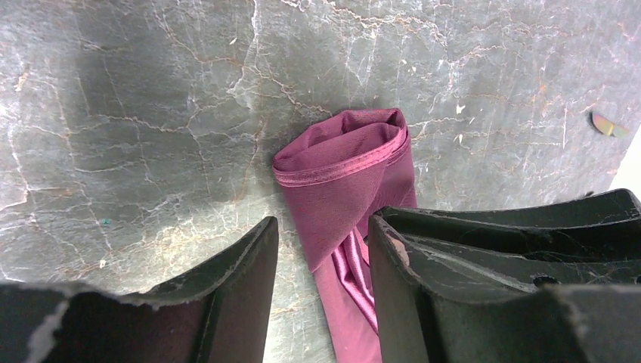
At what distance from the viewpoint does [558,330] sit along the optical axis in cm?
3.1

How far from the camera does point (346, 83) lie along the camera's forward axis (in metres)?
0.175

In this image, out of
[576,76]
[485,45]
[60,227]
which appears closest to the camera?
[60,227]

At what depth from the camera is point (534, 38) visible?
276 millimetres

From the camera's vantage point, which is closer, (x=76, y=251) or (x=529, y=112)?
(x=76, y=251)

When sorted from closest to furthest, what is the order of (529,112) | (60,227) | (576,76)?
(60,227) < (529,112) < (576,76)

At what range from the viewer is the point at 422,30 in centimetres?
19.5

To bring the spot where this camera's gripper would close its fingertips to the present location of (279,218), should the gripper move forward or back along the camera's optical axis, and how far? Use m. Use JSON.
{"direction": "forward", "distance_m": 0.030}

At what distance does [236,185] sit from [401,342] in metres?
0.106

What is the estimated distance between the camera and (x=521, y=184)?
14.34 inches

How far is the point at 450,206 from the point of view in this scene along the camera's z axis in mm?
287

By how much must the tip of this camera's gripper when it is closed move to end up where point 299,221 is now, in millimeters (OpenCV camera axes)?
(-11, 0, 11)

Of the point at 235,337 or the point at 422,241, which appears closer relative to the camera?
the point at 235,337

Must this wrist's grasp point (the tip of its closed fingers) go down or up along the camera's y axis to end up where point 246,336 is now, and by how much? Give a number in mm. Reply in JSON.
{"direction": "down", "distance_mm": 22}

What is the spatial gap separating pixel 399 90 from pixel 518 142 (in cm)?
19.4

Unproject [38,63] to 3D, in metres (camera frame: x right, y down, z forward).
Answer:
(-0.091, -0.038, 0.102)

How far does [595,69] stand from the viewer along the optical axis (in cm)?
38.1

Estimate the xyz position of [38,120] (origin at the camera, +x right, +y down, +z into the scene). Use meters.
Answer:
(-0.095, -0.020, 0.107)

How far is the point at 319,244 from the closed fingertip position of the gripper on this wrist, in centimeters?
2.0

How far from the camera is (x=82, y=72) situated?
10.9 cm

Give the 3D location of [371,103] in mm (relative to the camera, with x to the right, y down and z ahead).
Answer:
(27, -46, 191)

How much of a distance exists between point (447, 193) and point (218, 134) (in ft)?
0.664

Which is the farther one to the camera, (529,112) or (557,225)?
(529,112)

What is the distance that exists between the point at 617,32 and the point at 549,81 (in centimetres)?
16.1

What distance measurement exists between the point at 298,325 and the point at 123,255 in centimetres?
12.4

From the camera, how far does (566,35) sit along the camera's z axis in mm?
307

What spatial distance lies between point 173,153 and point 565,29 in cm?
35.7
